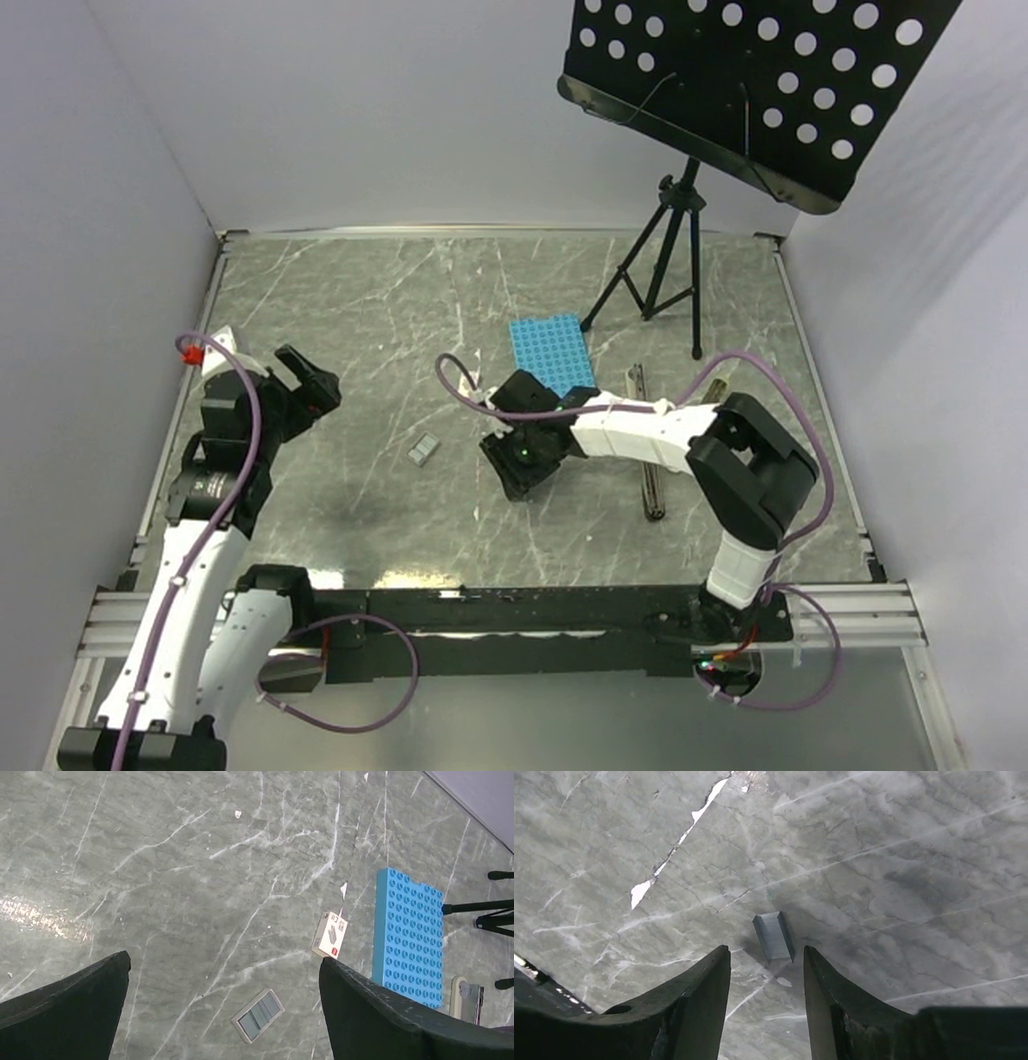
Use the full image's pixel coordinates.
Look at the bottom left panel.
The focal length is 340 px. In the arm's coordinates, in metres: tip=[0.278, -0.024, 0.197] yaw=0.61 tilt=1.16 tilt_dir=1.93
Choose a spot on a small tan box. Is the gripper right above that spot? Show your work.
Small tan box: pixel (332, 933)
Spot straight below the gripper: (130, 977)
Gap right in the image ~ 0.231 m
Gap up in the image ~ 0.060 m
Image right, in the arm's axes = (cos(yaw), sin(yaw)) = (cos(0.61), sin(0.61)) = (0.820, 0.573)
Image up, in the arm's axes = (-sin(yaw), cos(yaw)) = (-0.573, 0.820)
Move = gap right * image right + gap up * image up = 0.231 * (0.820, 0.573) + 0.060 * (-0.573, 0.820) = (0.155, 0.182) m
Goal = tip + move = (0.278, -0.024) + (0.155, 0.182) = (0.433, 0.158) m
Length of the move = sqrt(0.155**2 + 0.182**2) = 0.239 m
Lined up (within 0.02 m)? 0.239 >= 0.02, so no
